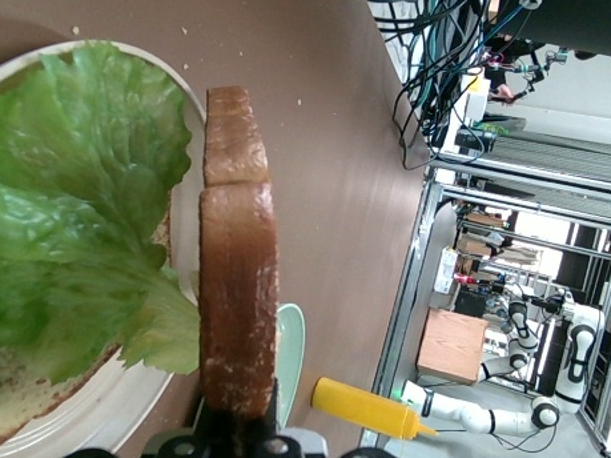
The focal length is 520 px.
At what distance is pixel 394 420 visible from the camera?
2.526ft

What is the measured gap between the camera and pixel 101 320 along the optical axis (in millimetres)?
197

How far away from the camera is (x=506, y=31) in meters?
1.01

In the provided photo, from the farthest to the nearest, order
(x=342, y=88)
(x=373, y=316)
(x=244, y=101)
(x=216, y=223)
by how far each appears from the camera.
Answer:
1. (x=373, y=316)
2. (x=342, y=88)
3. (x=244, y=101)
4. (x=216, y=223)

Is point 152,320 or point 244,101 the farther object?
point 152,320

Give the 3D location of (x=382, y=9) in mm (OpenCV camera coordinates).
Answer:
(96, -274, 642)

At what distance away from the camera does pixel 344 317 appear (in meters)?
0.86

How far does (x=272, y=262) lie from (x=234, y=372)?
0.094 ft

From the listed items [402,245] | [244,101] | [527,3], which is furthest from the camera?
[402,245]

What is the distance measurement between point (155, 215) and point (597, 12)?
973 millimetres

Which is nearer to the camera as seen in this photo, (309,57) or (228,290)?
(228,290)

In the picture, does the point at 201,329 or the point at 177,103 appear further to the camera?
the point at 177,103

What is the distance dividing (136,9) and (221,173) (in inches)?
6.02

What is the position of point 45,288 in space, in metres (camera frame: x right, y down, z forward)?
(-0.093, 0.021, 0.179)

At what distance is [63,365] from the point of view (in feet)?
0.64

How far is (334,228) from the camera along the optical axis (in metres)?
0.67

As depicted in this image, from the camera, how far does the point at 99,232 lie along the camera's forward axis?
18.4 cm

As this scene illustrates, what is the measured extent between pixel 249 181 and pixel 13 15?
12.4 cm

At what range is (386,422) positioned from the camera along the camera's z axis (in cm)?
77.3

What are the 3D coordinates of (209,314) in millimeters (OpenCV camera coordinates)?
(-22, 20, 120)

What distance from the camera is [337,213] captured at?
670mm

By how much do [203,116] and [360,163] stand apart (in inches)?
18.46
